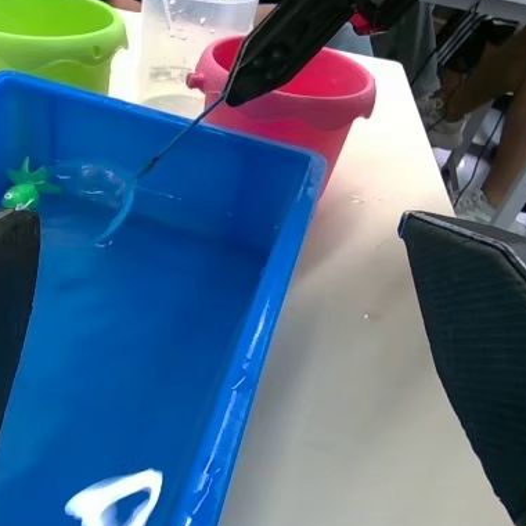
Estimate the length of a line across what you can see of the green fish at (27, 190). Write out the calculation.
Physical span ≈ 2.7 cm
Endpoints: (12, 171), (38, 205)
Span in pixels = sqrt((38 - 12)^2 + (205 - 171)^2) = 43 px
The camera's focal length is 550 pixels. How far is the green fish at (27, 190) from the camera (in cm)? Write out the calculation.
Depth = focal length * physical span / span in pixels = 550 * 2.7 / 43 = 34.5 cm
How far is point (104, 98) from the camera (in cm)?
32.0
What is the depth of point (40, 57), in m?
0.350
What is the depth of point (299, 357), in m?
0.274
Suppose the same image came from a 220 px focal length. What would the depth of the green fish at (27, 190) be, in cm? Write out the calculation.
Depth = focal length * physical span / span in pixels = 220 * 2.7 / 43 = 13.8 cm
